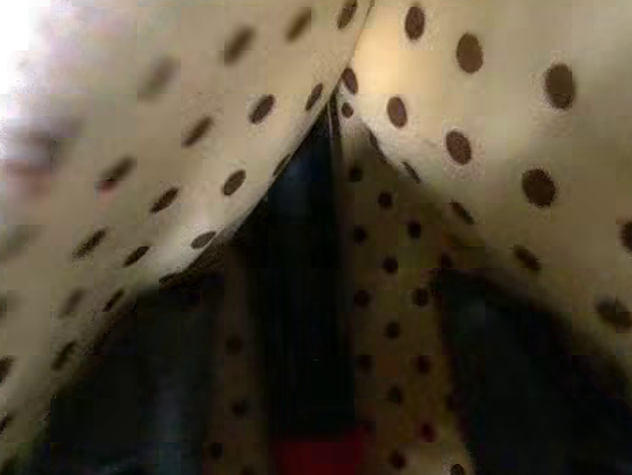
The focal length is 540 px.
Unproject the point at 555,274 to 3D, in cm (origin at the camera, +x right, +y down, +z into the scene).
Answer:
(3.2, 0.5, 7.1)

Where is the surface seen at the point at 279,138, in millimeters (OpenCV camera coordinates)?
(-5, -14, 77)

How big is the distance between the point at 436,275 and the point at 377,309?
14 millimetres

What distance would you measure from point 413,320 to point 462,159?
0.134 ft

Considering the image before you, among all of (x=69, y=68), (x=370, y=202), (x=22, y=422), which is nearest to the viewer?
(x=69, y=68)

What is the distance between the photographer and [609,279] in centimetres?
6.5

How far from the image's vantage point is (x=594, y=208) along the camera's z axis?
6.3cm

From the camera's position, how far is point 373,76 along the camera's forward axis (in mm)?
83

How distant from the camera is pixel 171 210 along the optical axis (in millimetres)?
69

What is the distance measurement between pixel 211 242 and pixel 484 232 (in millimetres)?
43

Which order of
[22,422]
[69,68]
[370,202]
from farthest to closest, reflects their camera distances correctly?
[370,202] > [22,422] > [69,68]

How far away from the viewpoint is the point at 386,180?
0.097 meters

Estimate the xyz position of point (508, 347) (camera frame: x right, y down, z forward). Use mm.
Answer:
(28, 16, 77)

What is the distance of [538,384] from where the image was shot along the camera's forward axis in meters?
0.071

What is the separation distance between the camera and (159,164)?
0.060 metres

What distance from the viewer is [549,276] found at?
7.2cm

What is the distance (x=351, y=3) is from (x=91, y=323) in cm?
5.5

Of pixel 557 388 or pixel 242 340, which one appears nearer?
pixel 557 388

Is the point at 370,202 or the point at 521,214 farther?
the point at 370,202

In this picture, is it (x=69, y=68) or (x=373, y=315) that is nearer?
(x=69, y=68)

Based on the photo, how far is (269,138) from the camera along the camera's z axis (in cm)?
7.4

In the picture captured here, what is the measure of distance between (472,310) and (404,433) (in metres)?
0.033
